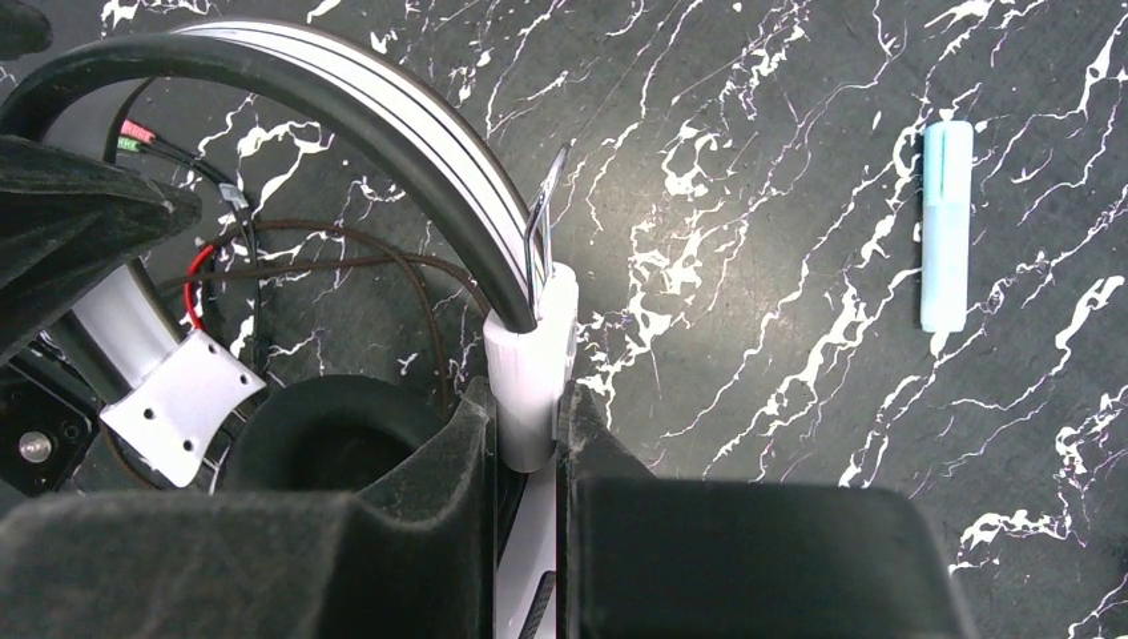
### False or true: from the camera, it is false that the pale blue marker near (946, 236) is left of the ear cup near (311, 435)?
true

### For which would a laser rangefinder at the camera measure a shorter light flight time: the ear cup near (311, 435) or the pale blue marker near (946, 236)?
the ear cup

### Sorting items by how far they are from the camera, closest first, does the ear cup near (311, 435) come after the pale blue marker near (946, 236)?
no

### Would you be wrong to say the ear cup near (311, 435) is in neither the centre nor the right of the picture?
no

